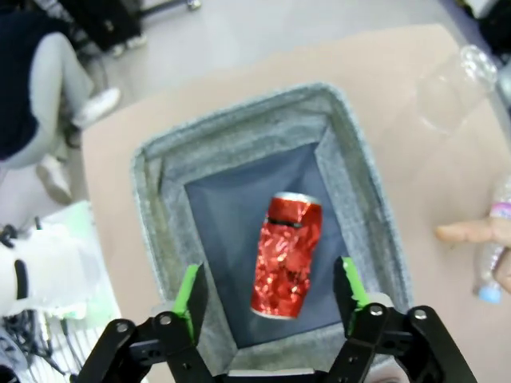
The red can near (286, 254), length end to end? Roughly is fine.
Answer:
123 millimetres
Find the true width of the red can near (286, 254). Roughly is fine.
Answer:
55 millimetres
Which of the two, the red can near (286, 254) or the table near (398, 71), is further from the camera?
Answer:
the table
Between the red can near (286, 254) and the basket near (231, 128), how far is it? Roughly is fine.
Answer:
147 millimetres
